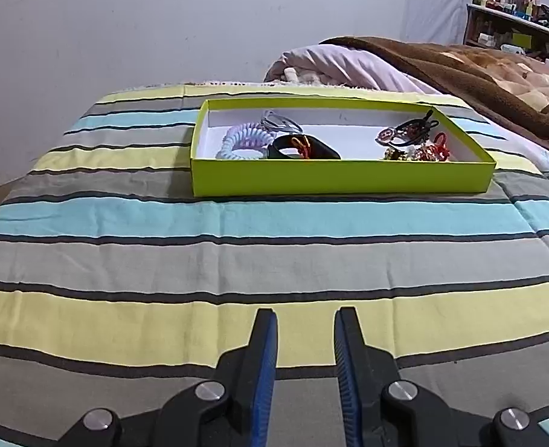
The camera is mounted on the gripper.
The picture puts the striped bed located at (249, 267) at a depth of 23.8 cm.
Of the pair pixel (309, 16) and pixel (58, 170), the one farther out is pixel (309, 16).
As for pixel (21, 287) and pixel (303, 74), the farther away is pixel (303, 74).
Pixel (55, 146) sits 38.0 cm from the camera.
